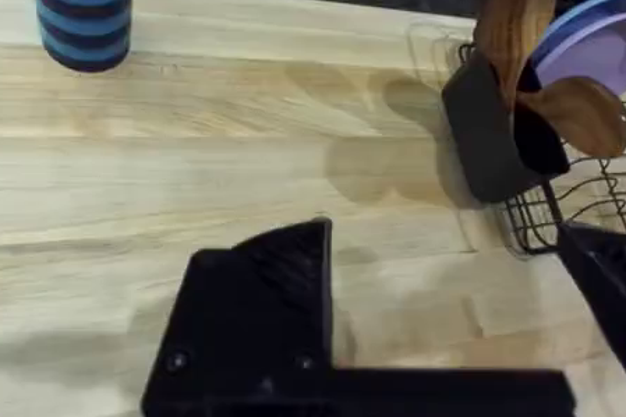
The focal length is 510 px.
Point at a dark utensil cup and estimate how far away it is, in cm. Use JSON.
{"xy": [512, 156], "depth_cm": 46.6}
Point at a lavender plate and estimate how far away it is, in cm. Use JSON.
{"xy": [608, 53], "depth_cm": 62.5}
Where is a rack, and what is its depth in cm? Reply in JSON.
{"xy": [608, 200], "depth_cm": 67.1}
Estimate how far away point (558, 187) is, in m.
0.645
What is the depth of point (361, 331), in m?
0.479
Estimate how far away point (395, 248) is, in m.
0.523
